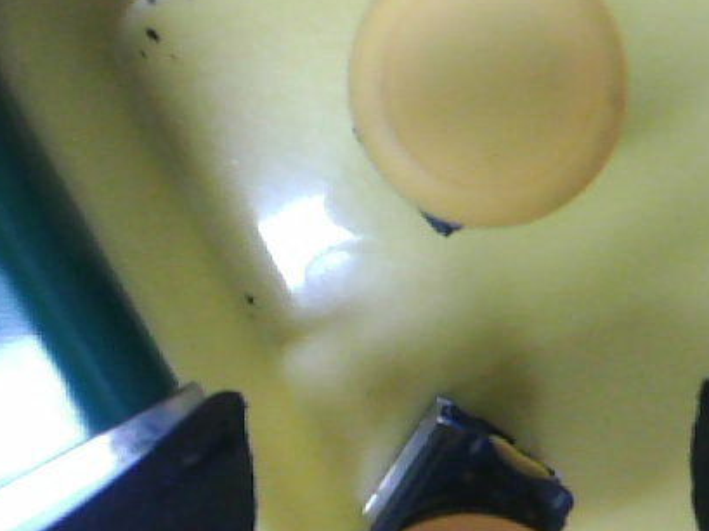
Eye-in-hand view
The yellow button at pixel <487, 65> — depth? Answer: Roughly 120 millimeters
Aligning with the yellow button at pixel <487, 65>. Lateral correction? Vertical correction? Answer: 1 millimeter to the left, then 49 millimeters up
